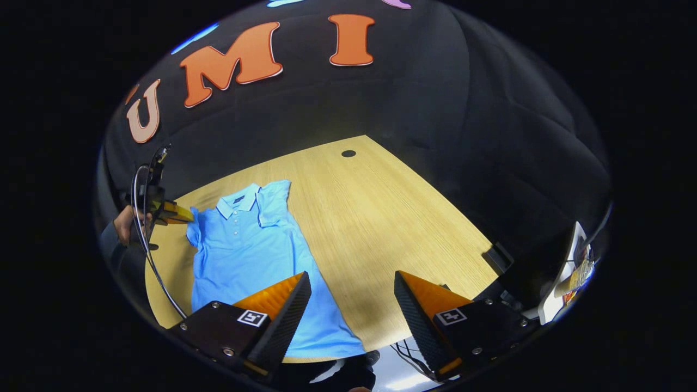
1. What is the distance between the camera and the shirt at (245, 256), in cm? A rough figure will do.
32
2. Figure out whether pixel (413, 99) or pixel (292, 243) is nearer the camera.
pixel (292, 243)
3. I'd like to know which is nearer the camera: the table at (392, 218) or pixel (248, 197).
table at (392, 218)
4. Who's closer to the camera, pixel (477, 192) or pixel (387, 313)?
pixel (387, 313)
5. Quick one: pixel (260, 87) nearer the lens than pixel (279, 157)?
yes
